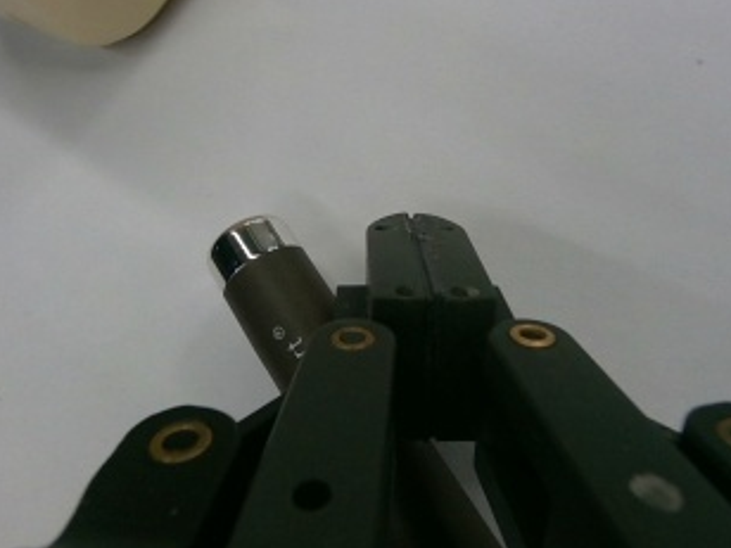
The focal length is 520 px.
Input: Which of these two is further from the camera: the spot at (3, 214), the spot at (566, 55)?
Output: the spot at (3, 214)
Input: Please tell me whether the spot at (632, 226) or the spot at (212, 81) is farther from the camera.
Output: the spot at (212, 81)
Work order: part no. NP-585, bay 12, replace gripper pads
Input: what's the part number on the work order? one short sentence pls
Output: The part number is NP-585.
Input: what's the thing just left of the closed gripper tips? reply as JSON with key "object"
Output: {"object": "dark cylinder with a shiny end"}
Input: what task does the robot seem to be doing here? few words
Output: Possibly picking up a cylindrical object
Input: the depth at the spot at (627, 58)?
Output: roughly 11.9 cm
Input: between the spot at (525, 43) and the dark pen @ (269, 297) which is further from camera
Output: the spot at (525, 43)
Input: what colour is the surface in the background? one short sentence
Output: The surface is a pale greyish white.
